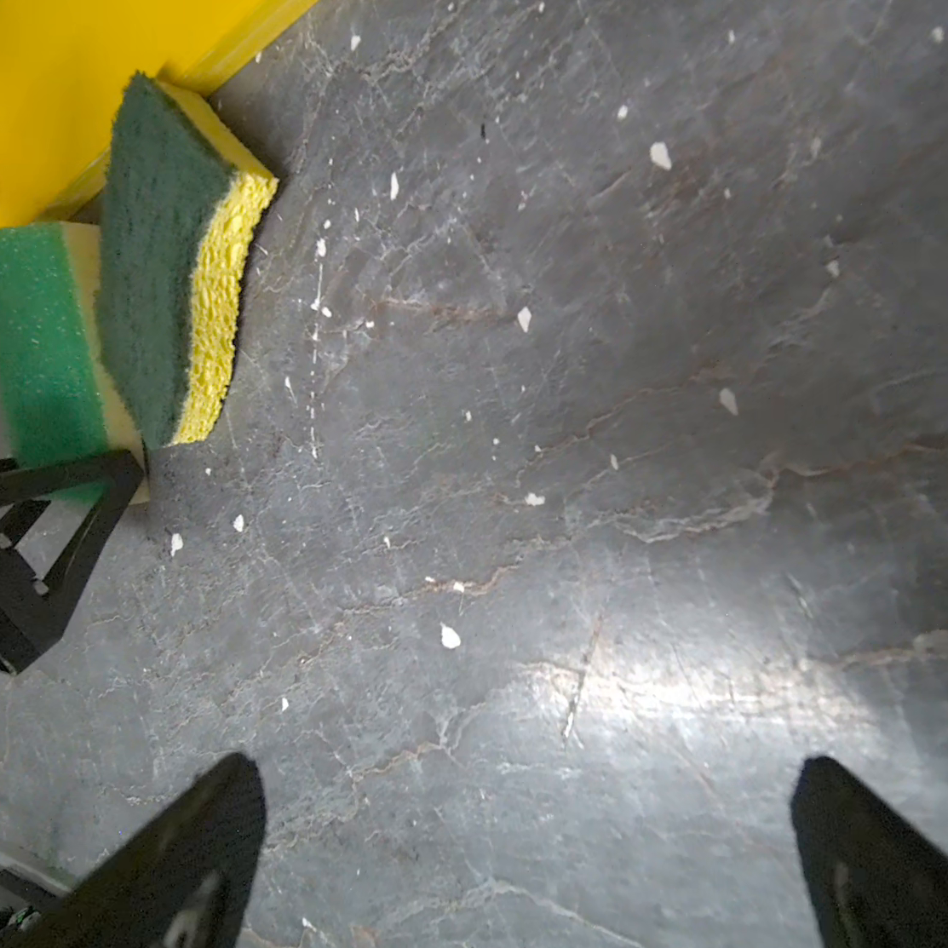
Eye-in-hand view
Range to the bright green sponge at <32, 341>?
a) 841 millimeters b) 458 millimeters c) 249 millimeters d) 136 millimeters

c)

need to line the fingers up with the bright green sponge at <32, 341>, which way, left or right?
a) right b) left

b)

